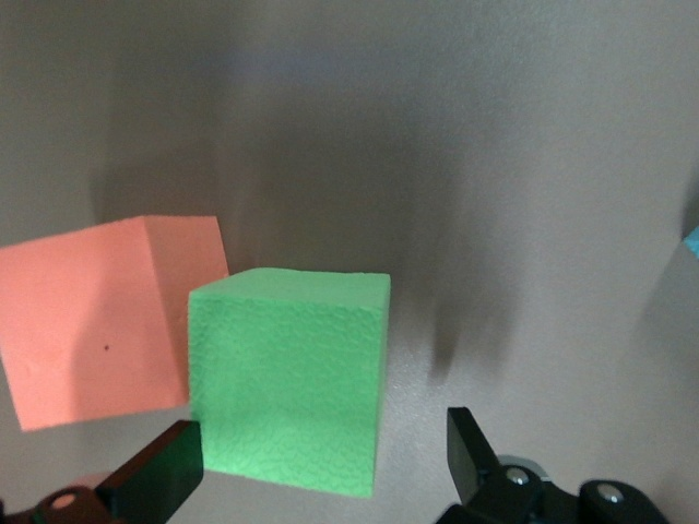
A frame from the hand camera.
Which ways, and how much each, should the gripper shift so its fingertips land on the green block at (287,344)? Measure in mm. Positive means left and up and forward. (9, 40, -34)
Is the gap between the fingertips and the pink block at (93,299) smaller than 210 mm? Yes.
